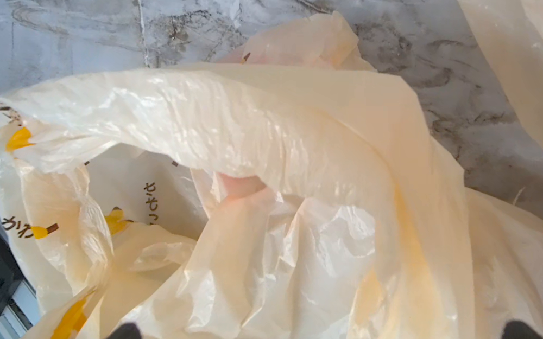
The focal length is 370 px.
<question>Which of these two is further from the camera: the point at [174, 307], the point at [356, 0]?</question>
<answer>the point at [356, 0]</answer>
<question>What depth does the camera see the point at [258, 230] at?</question>
<answer>232 mm</answer>
<question>Hey, which is nearer the camera, the point at [194, 141] or the point at [252, 266]?</question>
<answer>the point at [194, 141]</answer>
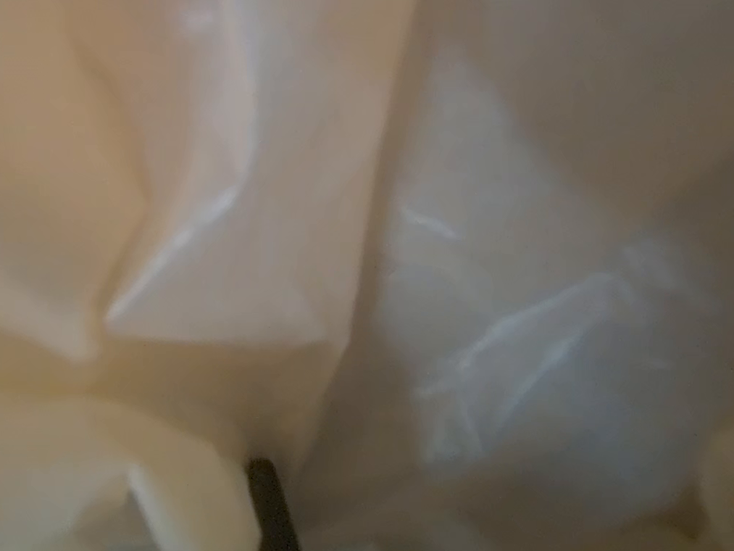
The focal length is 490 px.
<question>Which of these two is further from the camera: the point at [255, 454], the point at [219, 518]?</question>
<answer>the point at [255, 454]</answer>
<question>What depth does the camera see the point at [710, 30] at?</question>
<answer>85 mm</answer>
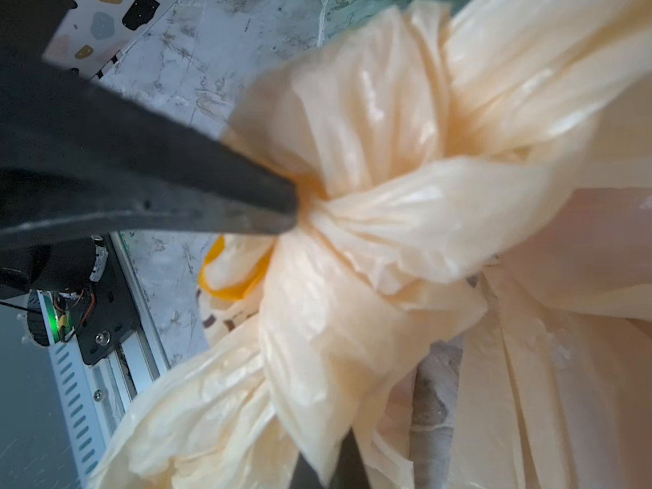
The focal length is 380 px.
<question>Which of these two is further from the camera: the point at [139, 352], the point at [316, 245]?</question>
<answer>the point at [139, 352]</answer>
<question>What depth does the camera see the point at [45, 407] at?</question>
<answer>421 mm</answer>
